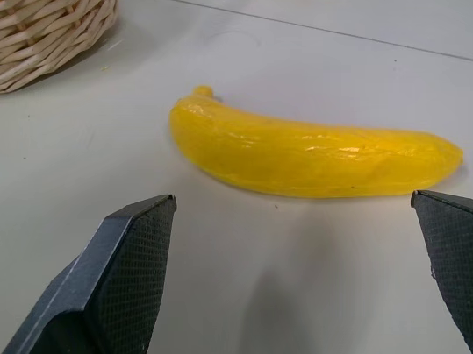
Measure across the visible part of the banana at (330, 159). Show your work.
Actual size ~ 12.8 cm
Edges: (170, 125), (436, 182)
Apparent size = sqrt((436 - 170)**2 + (182 - 125)**2) = 272 px
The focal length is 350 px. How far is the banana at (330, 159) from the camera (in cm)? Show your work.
Distance = focal length * actual size / apparent size = 350 * 12.8 / 272 = 16.5 cm
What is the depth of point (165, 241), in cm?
9.3
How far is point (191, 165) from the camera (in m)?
0.18
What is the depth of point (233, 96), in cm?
20.9
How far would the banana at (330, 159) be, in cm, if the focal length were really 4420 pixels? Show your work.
Distance = focal length * actual size / apparent size = 4420 * 12.8 / 272 = 208.0 cm
